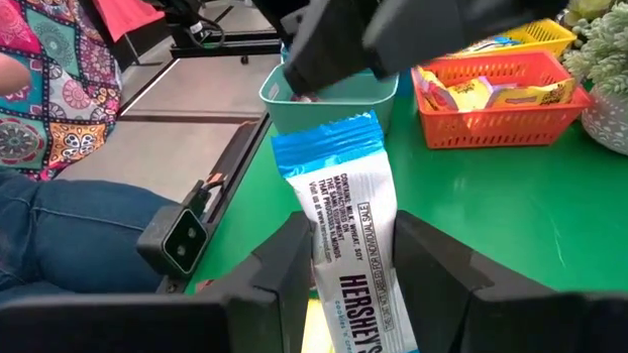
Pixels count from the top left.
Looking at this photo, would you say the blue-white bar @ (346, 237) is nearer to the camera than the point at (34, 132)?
yes

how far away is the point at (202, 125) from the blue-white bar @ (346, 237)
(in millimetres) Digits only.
1952

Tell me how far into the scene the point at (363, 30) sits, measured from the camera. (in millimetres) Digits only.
131

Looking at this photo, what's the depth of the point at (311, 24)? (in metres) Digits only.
0.109

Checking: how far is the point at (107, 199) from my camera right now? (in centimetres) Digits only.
53.9

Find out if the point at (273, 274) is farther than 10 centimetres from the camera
no

